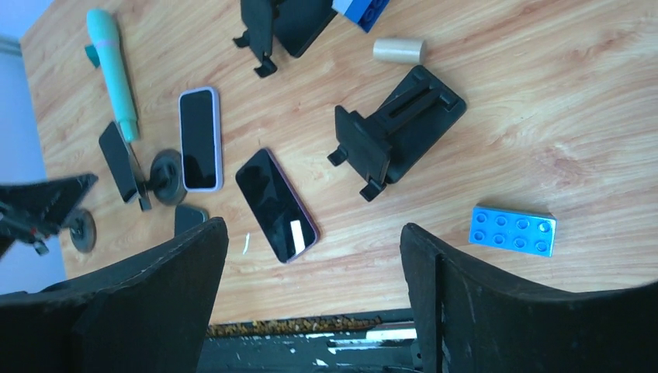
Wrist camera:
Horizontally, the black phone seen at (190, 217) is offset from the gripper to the left.
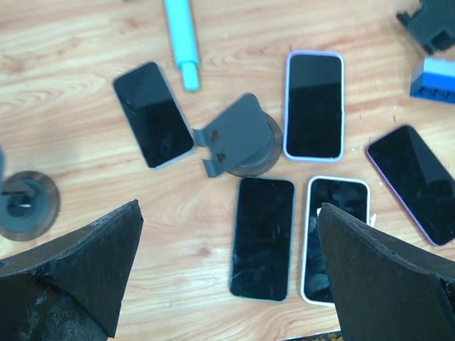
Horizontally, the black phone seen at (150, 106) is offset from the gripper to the left.
